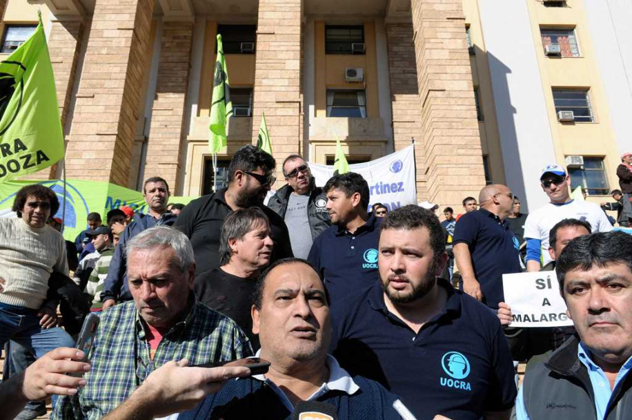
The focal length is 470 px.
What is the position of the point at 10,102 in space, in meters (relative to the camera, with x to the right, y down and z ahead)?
(-3.71, -1.30, 5.76)

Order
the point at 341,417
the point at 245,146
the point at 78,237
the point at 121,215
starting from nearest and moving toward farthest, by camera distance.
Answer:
1. the point at 341,417
2. the point at 245,146
3. the point at 121,215
4. the point at 78,237

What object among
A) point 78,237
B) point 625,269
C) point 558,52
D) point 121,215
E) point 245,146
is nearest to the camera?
point 625,269

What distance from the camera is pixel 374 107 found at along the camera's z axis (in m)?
17.6

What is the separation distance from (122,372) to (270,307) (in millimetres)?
835

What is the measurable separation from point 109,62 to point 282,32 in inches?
200

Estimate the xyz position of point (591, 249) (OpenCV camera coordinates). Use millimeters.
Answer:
(1349, 191, 2322)

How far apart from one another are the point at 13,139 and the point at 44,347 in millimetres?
2939

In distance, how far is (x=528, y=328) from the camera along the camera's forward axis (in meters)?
4.07

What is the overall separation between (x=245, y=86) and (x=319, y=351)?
1726 cm

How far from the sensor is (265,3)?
14.5 meters

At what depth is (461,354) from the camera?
2361mm

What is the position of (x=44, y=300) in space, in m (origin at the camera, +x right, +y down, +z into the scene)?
(-2.44, 0.81, 4.27)

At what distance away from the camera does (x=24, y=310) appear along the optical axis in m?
4.11

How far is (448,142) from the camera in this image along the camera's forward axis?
12523 millimetres

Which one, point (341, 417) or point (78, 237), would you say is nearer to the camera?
point (341, 417)

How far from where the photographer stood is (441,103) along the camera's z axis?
42.5 feet

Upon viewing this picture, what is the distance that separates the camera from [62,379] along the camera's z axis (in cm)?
159

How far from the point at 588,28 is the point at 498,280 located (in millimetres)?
18744

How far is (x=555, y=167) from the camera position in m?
4.99

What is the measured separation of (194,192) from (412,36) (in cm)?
1004

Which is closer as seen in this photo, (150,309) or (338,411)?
(338,411)

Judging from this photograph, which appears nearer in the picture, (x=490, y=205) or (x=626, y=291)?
(x=626, y=291)
